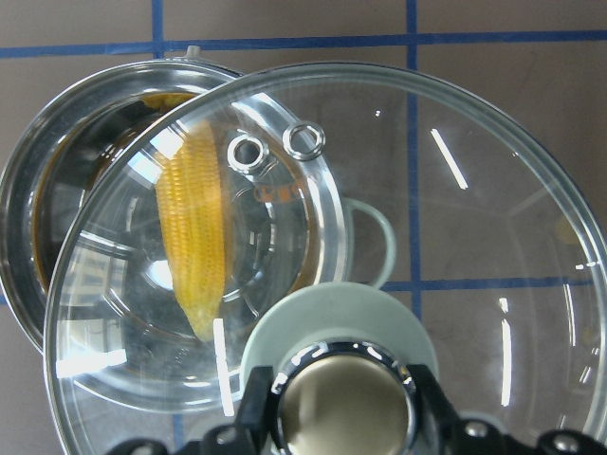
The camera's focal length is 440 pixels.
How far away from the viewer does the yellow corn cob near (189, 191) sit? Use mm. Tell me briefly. 245 mm, roughly.
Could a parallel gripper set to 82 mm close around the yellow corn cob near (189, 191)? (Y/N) Y
